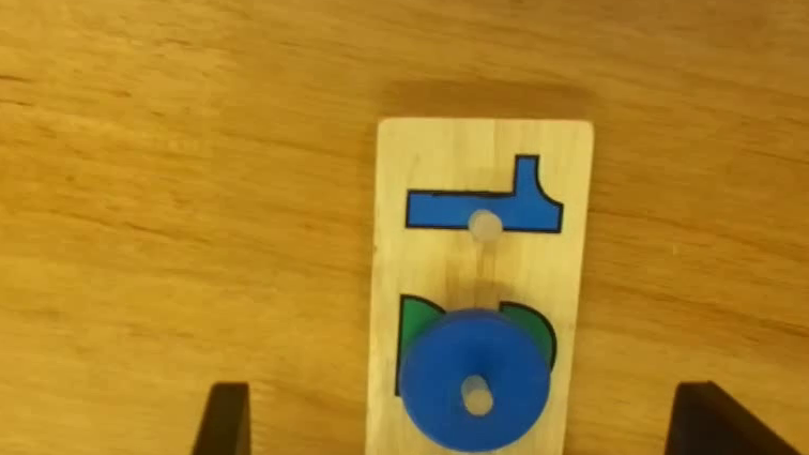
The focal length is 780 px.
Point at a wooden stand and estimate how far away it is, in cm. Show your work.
Pixel: (462, 168)
Edges: (370, 351), (572, 359)
Apparent size = √((572 − 370)² + (359 − 351)²) = 202 px
Actual size ≈ 5.4 cm
Depth = focal length × actual size ÷ apparent size = 780 × 5.4 ÷ 202 = 20.9 cm
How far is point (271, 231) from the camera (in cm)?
21.3
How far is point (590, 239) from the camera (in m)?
0.206
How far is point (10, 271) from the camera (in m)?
0.223
